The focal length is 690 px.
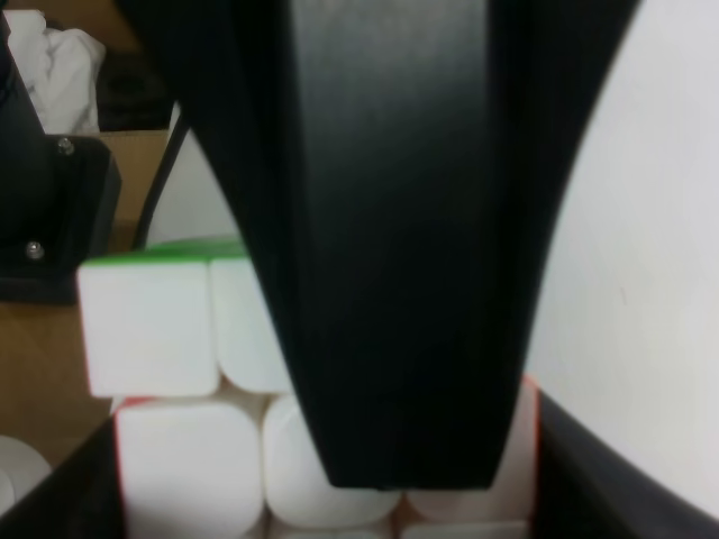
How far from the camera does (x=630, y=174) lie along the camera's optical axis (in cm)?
46.5

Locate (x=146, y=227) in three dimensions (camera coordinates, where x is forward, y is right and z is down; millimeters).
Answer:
(425, -135, -35)

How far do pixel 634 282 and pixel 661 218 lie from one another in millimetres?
54

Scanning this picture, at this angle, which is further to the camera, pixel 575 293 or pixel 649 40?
pixel 649 40

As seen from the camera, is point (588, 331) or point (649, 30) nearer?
point (588, 331)

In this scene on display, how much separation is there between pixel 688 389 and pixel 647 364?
0.084ft

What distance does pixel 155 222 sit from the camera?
42.7 cm

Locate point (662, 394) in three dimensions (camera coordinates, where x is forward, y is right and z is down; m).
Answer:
(0.398, 0.169, 0.064)

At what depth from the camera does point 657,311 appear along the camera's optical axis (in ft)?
1.389

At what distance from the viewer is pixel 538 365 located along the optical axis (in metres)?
0.400

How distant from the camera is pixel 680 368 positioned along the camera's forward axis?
0.406 meters

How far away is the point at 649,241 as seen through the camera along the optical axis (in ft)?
1.464

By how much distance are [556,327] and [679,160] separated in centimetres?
15.6

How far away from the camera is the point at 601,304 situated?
422mm

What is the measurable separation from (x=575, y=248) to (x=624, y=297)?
1.65 inches

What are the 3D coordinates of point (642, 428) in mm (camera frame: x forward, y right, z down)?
(387, 153, 81)

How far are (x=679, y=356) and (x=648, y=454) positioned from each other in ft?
0.216

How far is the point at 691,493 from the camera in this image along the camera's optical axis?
0.373m

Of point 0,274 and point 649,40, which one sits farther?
point 649,40

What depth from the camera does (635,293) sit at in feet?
1.404

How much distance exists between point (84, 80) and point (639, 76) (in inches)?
36.83
